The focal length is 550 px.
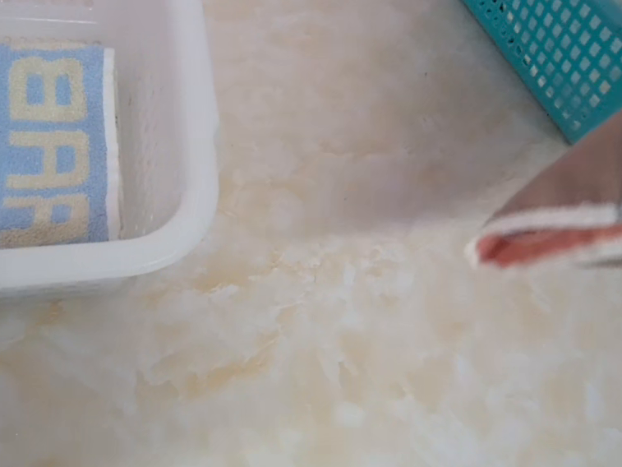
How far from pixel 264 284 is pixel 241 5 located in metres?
0.225

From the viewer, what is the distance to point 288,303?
0.323 meters

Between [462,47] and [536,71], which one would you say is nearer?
[536,71]

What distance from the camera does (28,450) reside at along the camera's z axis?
25.2 cm

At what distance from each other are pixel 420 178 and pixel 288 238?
11.1cm

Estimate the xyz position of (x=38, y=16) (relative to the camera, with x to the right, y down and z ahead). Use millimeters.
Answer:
(-183, -135, 356)

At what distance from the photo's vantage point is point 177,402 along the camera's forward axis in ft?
0.921

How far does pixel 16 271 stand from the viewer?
0.614ft

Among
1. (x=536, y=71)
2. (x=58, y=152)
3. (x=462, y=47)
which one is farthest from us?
(x=462, y=47)

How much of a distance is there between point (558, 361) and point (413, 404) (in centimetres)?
10.4

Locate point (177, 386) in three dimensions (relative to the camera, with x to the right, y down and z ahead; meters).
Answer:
(-0.071, 0.075, 0.284)

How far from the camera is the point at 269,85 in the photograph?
1.312 feet

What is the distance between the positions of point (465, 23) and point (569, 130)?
0.127 metres

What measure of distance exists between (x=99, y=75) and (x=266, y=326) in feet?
0.532

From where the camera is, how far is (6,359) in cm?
26.8

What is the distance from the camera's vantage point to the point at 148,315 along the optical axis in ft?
0.977

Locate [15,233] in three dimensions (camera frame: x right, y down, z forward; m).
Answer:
(-0.139, 0.000, 0.249)

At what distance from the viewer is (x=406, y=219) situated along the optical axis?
375 millimetres

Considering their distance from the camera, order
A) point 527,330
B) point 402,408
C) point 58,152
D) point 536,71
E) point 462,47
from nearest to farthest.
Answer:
1. point 58,152
2. point 402,408
3. point 527,330
4. point 536,71
5. point 462,47

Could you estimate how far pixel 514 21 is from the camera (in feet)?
1.474

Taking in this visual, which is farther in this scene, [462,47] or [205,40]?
[462,47]

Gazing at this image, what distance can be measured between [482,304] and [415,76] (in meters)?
0.181

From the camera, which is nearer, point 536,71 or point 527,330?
point 527,330
